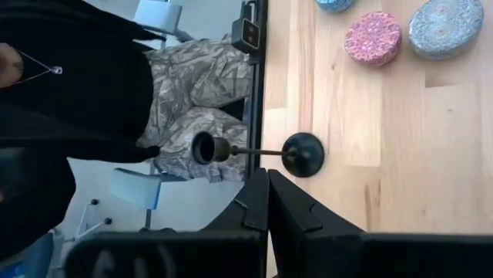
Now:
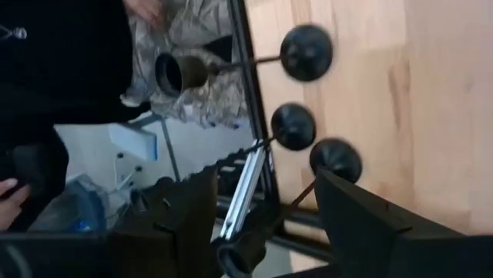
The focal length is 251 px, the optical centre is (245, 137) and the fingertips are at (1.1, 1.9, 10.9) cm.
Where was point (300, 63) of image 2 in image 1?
[296, 161]
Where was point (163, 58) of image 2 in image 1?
[202, 135]
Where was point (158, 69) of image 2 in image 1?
[195, 142]
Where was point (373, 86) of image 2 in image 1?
[351, 194]
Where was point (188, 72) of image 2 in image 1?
[219, 149]
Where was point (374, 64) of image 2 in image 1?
[355, 177]
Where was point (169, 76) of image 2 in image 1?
[201, 148]
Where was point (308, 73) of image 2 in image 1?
[301, 171]
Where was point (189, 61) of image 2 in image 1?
[221, 141]
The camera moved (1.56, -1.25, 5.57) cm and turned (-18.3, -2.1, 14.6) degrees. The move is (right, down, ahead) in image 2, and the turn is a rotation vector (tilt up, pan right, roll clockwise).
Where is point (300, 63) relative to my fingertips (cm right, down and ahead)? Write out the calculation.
Same point in image 1: (296, 161)
Lens distortion: small
Corrected for the turn = (296, 161) rotated by (18.3, 2.1, -14.6) degrees = (301, 65)
Parallax in y = 65 - 63 = 2 px, too small to triangulate
Estimated depth ≈ 30.5 cm
Right of the camera = (x - centre x) × depth / focal length = (300 - 245) × 30.5 / 251 = 6.7 cm
Down from the camera = (y - centre y) × depth / focal length = (63 - 137) × 30.5 / 251 = -9.0 cm
Offset = (right, down, depth) - fingertips = (6.7, -9.0, 30.5) - (1.1, 1.9, 10.9) = (5.6, -10.9, 19.6) cm
Between the fingers? no
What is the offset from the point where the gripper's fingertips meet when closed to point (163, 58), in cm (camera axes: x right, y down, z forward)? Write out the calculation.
Same point in image 1: (202, 135)
Lens distortion: small
Corrected for the turn = (202, 135) rotated by (18.3, 2.1, -14.6) degrees = (200, 64)
Parallax in x = 200 - 163 = 37 px
Pixels from centre = 200 - 245 = -45 px
Depth = (focal length × move right - pixels from centre × move ahead) / parallax = (251 × 1.56 - (-45) × 5.57) / 37 = (391.56 - (-250.65)) / 37 = 642.21 / 37 = 17.4 cm
Right of the camera = (x - centre x) × depth / focal length = (163 - 245) × 17.4 / 251 = -5.7 cm
Down from the camera = (y - centre y) × depth / focal length = (58 - 137) × 17.4 / 251 = -5.5 cm
Offset = (right, down, depth) - fingertips = (-5.7, -5.5, 17.4) - (1.1, 1.9, 10.9) = (-6.8, -7.4, 6.5) cm
Between the fingers? no
